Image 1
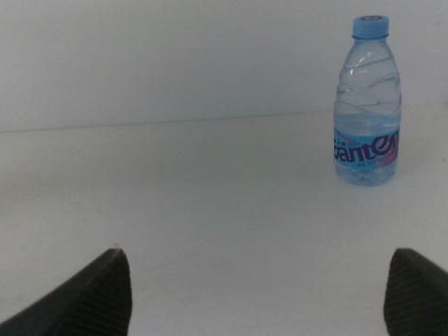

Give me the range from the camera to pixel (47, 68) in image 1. Pixel (47, 68) in image 1 sits about 0.640 m away.
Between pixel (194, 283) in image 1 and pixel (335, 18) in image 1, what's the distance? Approximately 0.394 m.
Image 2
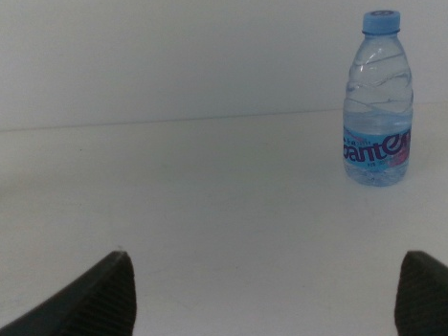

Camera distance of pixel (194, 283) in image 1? I'd say 0.353 m.
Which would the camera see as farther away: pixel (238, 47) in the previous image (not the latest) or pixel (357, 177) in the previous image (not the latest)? It's pixel (238, 47) in the previous image (not the latest).
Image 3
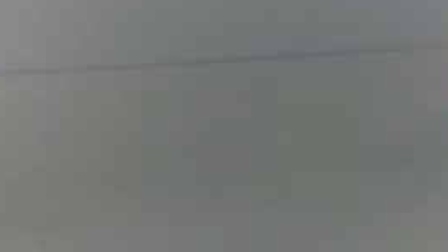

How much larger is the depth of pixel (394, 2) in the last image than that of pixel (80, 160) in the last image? 0.084 m farther.
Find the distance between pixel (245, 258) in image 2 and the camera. About 0.373 m from the camera.
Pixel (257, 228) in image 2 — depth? Approximately 0.407 m.
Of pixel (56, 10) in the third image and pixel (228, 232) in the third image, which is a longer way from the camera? Pixel (56, 10) in the third image, I'd say.
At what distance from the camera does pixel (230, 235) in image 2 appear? I'd say 0.403 m.
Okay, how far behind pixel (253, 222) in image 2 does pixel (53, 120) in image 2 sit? It's 0.276 m farther away.
